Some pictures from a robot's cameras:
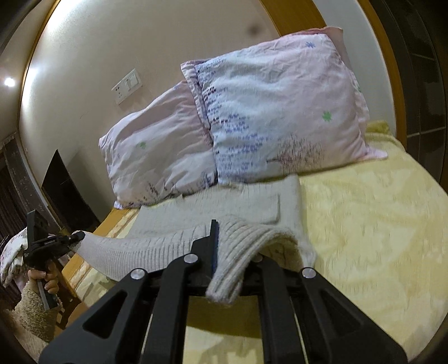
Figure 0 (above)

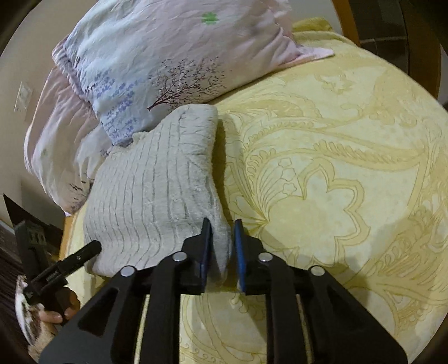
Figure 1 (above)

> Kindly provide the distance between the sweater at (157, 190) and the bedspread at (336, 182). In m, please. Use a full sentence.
A straight line from the sweater at (157, 190) to the bedspread at (336, 182) would be 0.147 meters long.
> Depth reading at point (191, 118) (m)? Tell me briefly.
Point (191, 118) is at a depth of 0.178 meters.
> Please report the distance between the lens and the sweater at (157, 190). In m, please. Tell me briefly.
The depth of the sweater at (157, 190) is 0.143 meters.
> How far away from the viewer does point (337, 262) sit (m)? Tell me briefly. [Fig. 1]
The distance from the camera to point (337, 262) is 0.083 meters.
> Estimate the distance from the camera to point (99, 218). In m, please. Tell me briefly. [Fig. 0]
From the lens, point (99, 218) is about 0.942 meters away.
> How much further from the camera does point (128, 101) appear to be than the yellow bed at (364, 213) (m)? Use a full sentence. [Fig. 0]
The range offset of point (128, 101) beyond the yellow bed at (364, 213) is 0.366 meters.
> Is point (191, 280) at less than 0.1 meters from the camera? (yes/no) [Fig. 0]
Yes.
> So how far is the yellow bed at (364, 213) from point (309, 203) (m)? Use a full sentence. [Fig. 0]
The 3D distance between the yellow bed at (364, 213) and point (309, 203) comes to 0.110 meters.
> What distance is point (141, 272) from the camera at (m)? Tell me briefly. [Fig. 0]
Point (141, 272) appears at a camera distance of 0.064 meters.
